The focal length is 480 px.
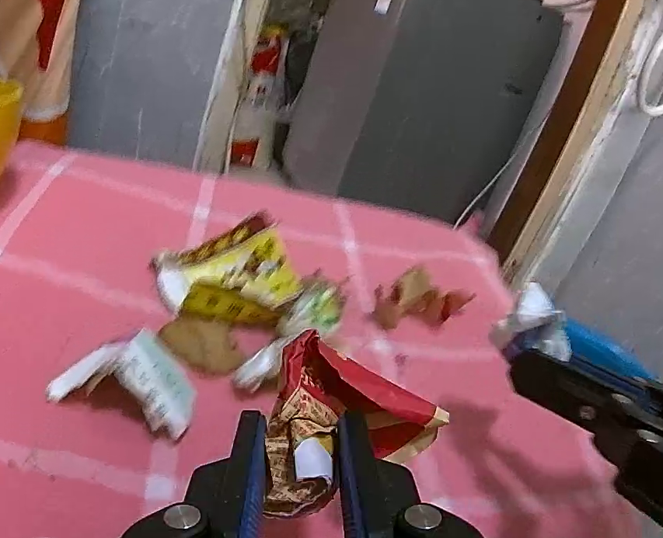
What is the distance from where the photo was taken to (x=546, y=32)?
1.09 meters

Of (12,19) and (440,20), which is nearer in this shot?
(12,19)

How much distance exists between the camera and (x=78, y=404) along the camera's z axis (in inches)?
6.05

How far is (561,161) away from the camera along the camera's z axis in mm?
919

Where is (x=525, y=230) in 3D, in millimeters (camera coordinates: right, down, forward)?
(437, -90, 1010)

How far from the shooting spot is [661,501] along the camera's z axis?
9.0 cm

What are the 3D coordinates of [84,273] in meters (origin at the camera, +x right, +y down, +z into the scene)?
(-0.123, 0.001, 0.215)

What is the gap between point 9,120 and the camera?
0.20 metres

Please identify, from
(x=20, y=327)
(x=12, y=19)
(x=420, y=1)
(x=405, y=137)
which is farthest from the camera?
(x=405, y=137)

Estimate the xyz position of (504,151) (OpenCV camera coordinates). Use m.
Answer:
(0.496, -0.340, 1.279)

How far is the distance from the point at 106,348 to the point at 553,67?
135.3 centimetres

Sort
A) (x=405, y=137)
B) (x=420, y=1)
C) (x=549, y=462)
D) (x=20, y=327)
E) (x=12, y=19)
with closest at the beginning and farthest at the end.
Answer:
(x=20, y=327) < (x=549, y=462) < (x=12, y=19) < (x=420, y=1) < (x=405, y=137)

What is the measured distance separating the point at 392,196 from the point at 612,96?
64.7 centimetres

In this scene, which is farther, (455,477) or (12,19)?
(12,19)

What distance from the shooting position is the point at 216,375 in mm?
196

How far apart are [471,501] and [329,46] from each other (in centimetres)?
138.4

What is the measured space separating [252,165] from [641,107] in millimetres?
1269

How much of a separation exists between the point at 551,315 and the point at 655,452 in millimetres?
75

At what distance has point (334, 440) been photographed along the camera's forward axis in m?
0.10

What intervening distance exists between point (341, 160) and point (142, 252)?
1.01 meters

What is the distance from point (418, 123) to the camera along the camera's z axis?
3.828 feet

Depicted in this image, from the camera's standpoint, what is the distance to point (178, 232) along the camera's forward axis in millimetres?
278

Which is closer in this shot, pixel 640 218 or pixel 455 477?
pixel 455 477
